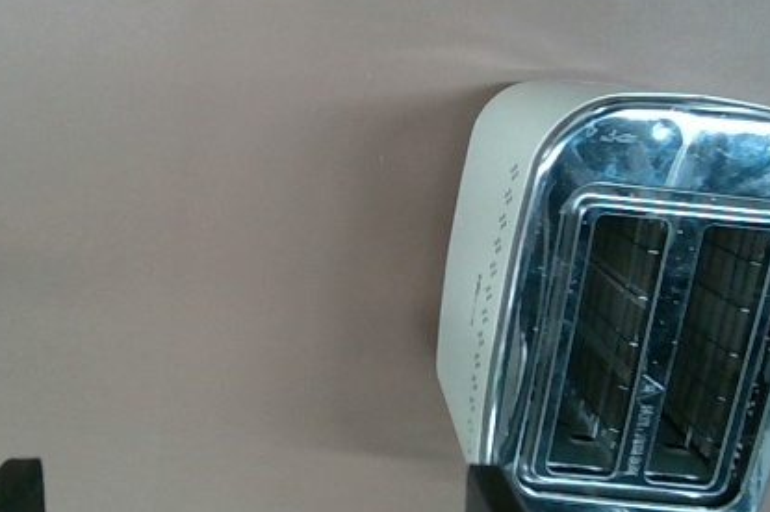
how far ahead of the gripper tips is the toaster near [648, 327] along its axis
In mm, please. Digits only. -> 188
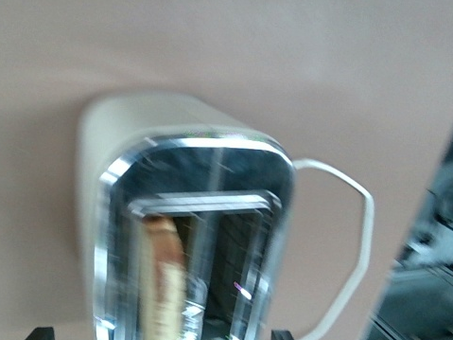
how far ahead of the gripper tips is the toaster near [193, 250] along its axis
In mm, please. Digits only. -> 115
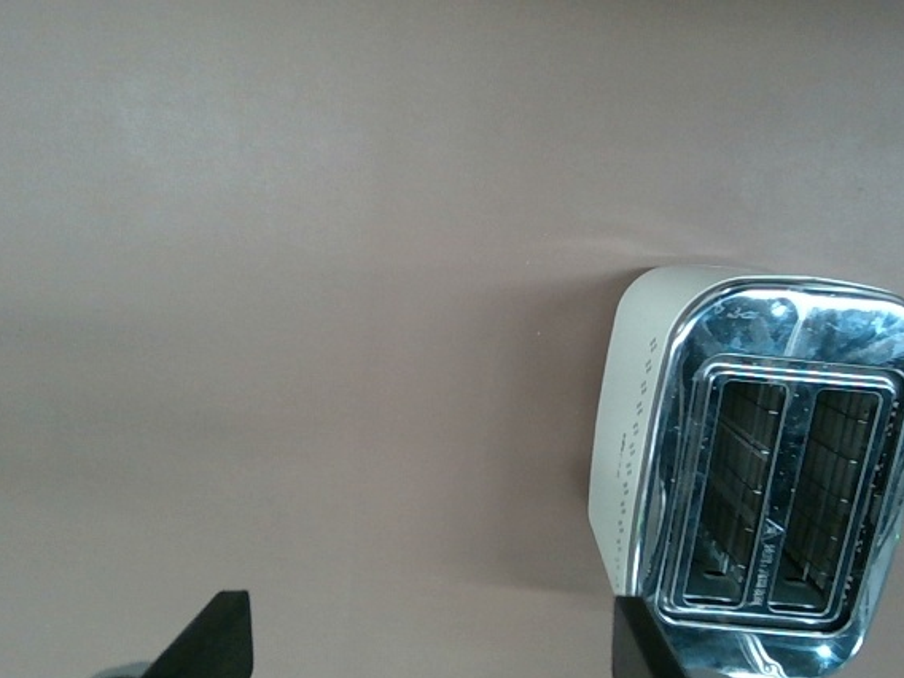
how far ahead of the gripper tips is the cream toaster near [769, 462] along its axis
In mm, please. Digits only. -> 189
